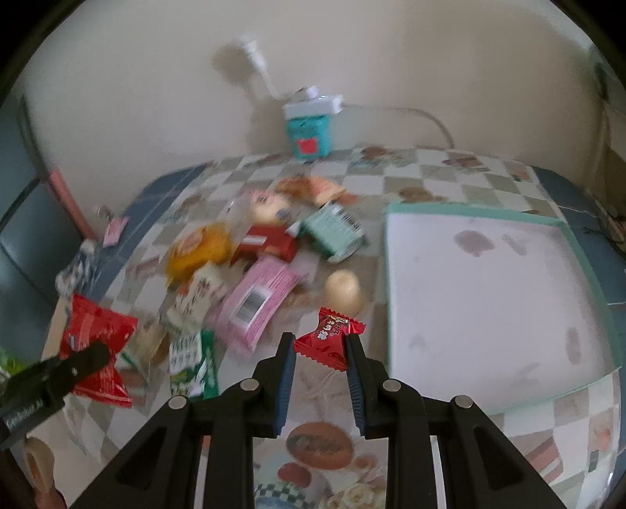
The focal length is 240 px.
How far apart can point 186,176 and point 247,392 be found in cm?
67.0

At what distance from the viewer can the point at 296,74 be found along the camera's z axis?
363 mm

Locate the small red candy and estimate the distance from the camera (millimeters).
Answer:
(327, 338), 118 millimeters

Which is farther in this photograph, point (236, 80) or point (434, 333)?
point (236, 80)

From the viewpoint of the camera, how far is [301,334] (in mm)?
220

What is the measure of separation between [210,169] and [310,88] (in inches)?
12.95

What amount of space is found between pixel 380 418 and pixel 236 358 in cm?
18.1

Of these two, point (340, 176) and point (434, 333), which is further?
point (340, 176)

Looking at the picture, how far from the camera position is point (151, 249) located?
36.3 cm

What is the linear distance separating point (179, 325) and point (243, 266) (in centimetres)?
10.8

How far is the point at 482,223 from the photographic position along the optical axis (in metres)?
0.255

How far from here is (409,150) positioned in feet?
1.389

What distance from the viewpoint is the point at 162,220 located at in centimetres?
42.0

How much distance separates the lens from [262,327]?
0.680 ft

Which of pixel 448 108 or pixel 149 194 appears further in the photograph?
pixel 149 194

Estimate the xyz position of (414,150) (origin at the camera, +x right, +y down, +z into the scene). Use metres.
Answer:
(0.200, -0.258, 0.420)

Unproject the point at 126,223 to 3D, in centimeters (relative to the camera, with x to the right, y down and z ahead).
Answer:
(-50.0, -13.8, 47.5)

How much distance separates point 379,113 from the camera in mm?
407
